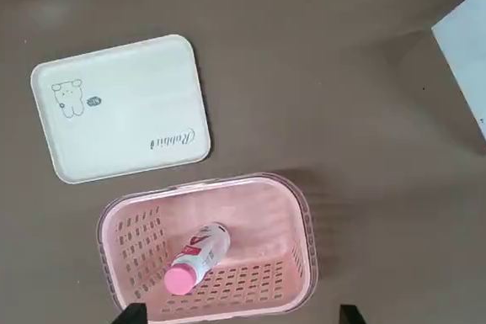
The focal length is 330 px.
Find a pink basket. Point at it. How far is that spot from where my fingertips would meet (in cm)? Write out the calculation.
Where the fingertips would meet: at (245, 309), depth ≈ 15.6 cm
Pink basket: at (265, 274), depth ≈ 56.3 cm
Ahead = object depth - fingertip depth = 56.3 - 15.6 = 40.7 cm
Right of the fingertips ≈ 1.4 cm
Down from the fingertips ≈ 7.3 cm
Straight-line distance = √(ahead² + right² + down²) = √(40.7² + 1.4² + 7.3²) = 41.4 cm
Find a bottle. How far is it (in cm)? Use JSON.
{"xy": [207, 246], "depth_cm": 49.6}
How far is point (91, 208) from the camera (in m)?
0.633
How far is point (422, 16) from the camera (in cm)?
53.1
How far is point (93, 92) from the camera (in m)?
0.592
